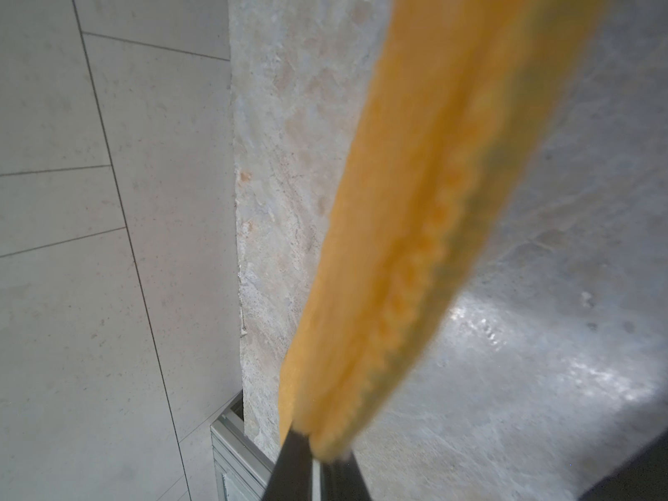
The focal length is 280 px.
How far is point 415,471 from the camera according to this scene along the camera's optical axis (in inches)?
6.29

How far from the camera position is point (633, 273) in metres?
0.084

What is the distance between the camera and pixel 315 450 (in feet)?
0.236

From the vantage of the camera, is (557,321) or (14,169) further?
(14,169)

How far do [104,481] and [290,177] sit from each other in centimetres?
32.7

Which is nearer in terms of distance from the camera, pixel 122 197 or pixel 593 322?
pixel 593 322

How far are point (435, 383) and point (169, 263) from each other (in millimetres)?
200

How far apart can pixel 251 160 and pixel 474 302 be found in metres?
0.126

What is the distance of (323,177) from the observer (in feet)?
0.428

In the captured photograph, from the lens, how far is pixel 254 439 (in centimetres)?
27.1

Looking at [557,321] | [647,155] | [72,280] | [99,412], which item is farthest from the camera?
[99,412]

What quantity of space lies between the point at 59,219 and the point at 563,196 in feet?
0.734

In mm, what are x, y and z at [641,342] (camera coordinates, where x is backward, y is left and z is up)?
(-87, -91, -26)

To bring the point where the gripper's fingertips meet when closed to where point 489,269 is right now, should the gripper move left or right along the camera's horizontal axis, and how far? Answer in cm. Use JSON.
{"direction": "right", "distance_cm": 6.1}

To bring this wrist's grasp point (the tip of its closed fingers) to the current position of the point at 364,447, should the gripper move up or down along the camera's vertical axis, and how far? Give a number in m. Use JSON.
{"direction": "down", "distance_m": 0.067}

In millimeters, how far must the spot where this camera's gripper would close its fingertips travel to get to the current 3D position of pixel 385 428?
90

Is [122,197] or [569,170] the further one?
[122,197]

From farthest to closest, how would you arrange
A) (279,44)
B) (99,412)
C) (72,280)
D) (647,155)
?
(99,412), (72,280), (279,44), (647,155)

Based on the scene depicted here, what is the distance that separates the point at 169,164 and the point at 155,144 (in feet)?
0.047

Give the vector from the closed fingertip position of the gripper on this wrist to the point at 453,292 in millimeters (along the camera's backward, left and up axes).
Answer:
(-20, -52, 39)

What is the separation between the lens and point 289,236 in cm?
15.5

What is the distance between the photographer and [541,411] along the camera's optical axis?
0.360 feet

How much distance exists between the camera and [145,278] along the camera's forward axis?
20.1 cm

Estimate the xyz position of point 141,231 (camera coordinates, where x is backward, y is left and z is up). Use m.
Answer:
(-0.183, 0.131, 0.012)

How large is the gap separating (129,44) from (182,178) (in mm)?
73

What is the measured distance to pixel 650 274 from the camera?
3.22 inches

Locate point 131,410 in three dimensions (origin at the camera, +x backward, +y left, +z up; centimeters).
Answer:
(-24.1, 18.6, -13.8)
